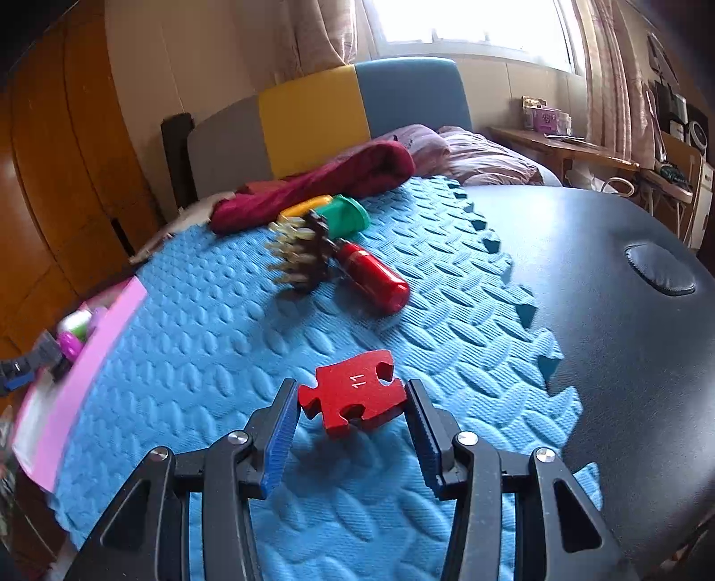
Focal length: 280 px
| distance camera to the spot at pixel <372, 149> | 12.1in |
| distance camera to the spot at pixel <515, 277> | 7.8in |
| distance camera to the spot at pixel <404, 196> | 13.8in |
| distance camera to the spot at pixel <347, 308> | 7.7in |
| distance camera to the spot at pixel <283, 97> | 29.5in |
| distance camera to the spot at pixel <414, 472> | 4.1in |
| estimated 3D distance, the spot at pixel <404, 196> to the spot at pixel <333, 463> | 13.3in |
